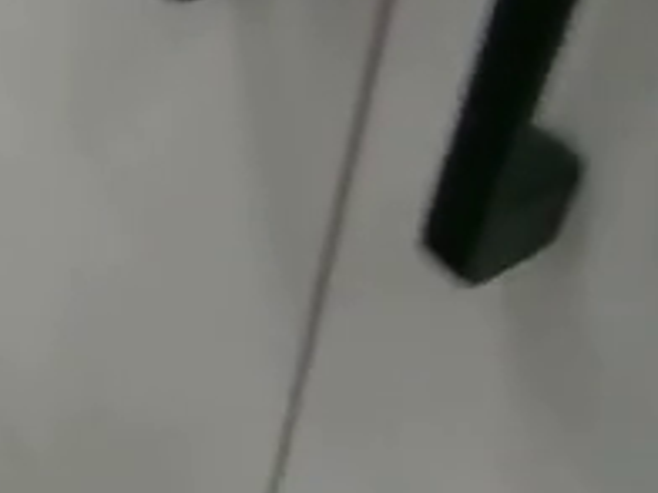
The point at (x=15, y=380) appears at a camera distance of 49cm.
The point at (x=102, y=236) has a depth from the camera of 34cm.
Between the point at (x=464, y=303) and the point at (x=213, y=407), the nearer to the camera turns out to be the point at (x=464, y=303).
The point at (x=233, y=223) appears at a camera distance of 27cm.
